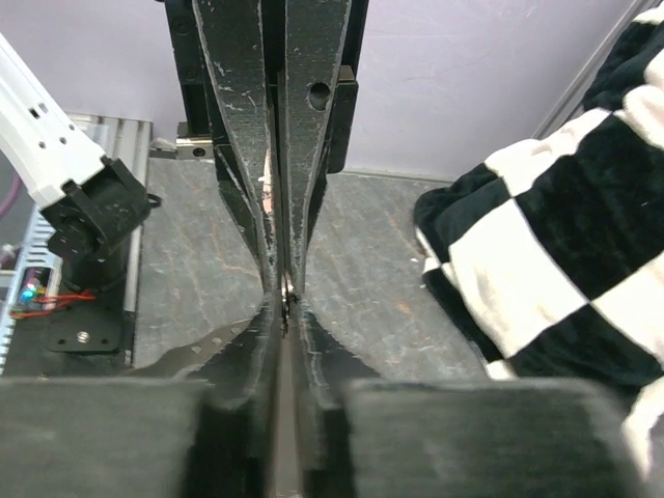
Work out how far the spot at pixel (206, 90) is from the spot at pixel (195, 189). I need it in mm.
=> 500 mm.
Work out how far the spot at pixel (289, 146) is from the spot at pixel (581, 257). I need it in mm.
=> 452 mm.
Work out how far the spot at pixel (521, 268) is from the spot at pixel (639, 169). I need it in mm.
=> 150 mm.
